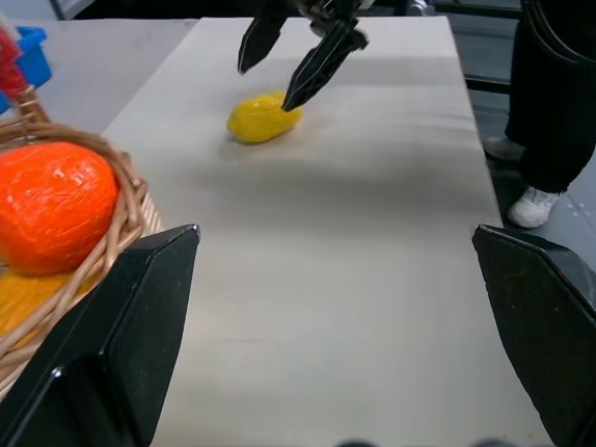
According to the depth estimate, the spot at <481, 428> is 20.9 cm from the camera.
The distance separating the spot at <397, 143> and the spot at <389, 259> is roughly 14.0 cm.
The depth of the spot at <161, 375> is 7.7 cm.
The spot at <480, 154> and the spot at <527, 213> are 100.2 cm apart.
